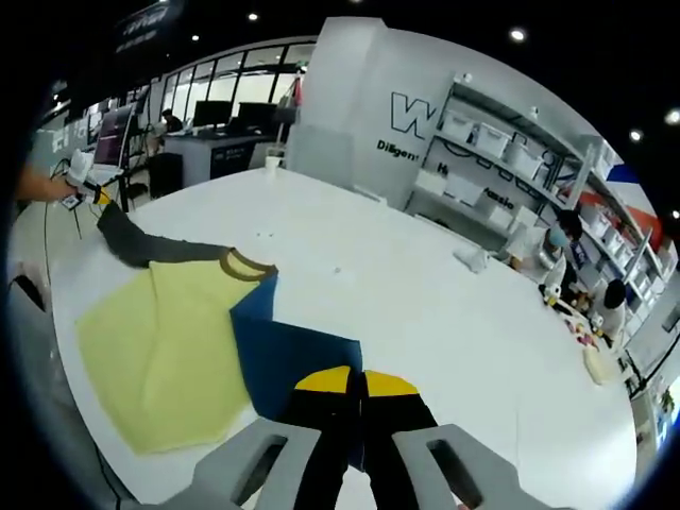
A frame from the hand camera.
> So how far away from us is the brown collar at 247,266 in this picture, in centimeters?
43.2 centimeters.
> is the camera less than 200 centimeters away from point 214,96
No.
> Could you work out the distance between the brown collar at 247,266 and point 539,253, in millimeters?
1439 millimeters.
